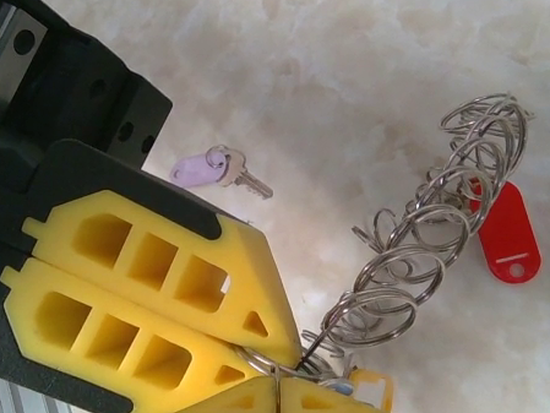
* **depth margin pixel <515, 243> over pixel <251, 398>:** 13 cm
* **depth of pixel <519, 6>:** 26 cm
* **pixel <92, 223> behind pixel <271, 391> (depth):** 2 cm
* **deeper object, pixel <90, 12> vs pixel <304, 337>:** pixel <90, 12>
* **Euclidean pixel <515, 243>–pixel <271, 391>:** 17 cm
